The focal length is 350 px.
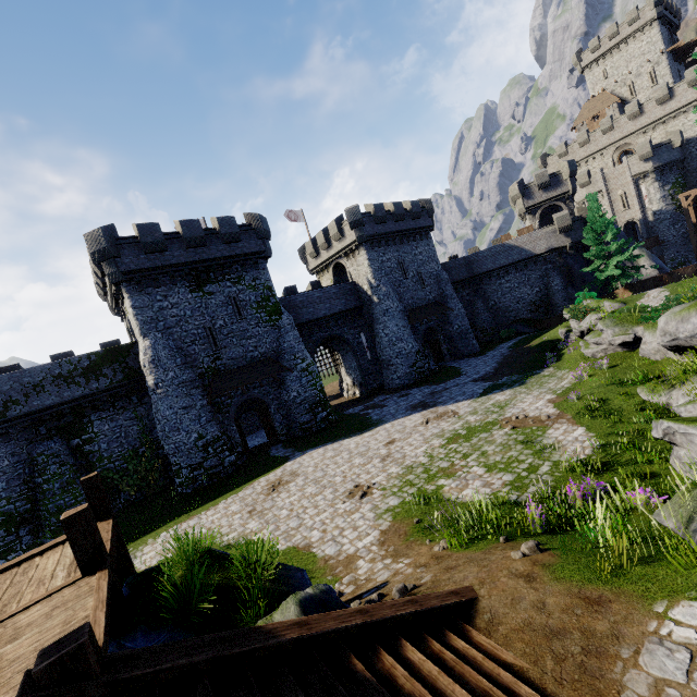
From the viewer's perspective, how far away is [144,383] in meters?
24.2

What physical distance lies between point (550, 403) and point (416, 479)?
7.92 metres

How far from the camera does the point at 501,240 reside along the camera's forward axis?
145 feet

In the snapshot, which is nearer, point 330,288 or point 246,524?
point 246,524

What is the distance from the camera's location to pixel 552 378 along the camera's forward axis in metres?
19.7

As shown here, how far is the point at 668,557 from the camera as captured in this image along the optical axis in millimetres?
4844

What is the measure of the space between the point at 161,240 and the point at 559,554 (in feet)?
82.0

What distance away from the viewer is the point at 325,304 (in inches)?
1296

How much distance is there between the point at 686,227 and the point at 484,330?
3017 cm

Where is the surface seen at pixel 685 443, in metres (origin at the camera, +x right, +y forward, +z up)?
(7.75, 8.02, -2.19)

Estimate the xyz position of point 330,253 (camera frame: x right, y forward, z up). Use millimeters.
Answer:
(-1876, 36375, 9946)

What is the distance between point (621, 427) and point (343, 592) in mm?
10983

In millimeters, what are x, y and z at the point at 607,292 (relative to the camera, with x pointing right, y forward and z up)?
(26858, 36188, 5824)

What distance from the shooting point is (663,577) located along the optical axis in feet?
15.8

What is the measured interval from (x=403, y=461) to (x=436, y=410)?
636 cm

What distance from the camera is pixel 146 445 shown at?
24.0 m

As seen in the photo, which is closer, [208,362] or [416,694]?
[416,694]

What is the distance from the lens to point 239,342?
25.3 meters

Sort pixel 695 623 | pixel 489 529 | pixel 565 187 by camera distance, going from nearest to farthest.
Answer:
1. pixel 695 623
2. pixel 489 529
3. pixel 565 187

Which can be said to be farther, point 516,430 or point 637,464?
point 516,430

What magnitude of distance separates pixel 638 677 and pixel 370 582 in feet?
19.4

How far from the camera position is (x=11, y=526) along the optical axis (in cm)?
2000

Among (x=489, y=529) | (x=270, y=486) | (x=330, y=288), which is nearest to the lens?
(x=489, y=529)
